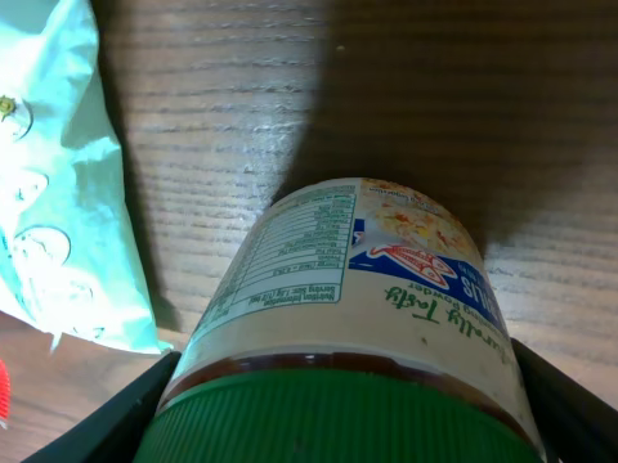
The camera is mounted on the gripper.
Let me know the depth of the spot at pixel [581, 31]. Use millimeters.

~78mm

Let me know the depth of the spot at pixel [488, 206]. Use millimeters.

~102mm

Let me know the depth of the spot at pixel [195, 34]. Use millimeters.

~98mm

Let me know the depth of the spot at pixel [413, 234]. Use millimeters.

~84mm

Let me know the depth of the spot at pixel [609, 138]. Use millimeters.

~87mm

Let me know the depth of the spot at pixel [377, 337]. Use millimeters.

~62mm

